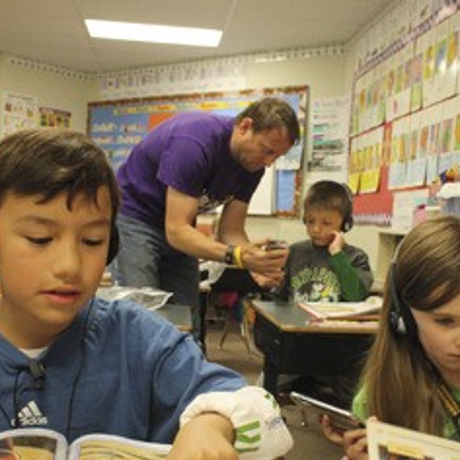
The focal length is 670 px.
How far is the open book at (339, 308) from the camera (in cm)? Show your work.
Opposite edges: (299, 306), (383, 300)
Actual size ≈ 28.2 cm
Apparent size = sqrt((383 - 299)^2 + (306 - 300)^2) = 84 px
Depth = focal length * actual size / apparent size = 670 * 28.2 / 84 = 224.9 cm
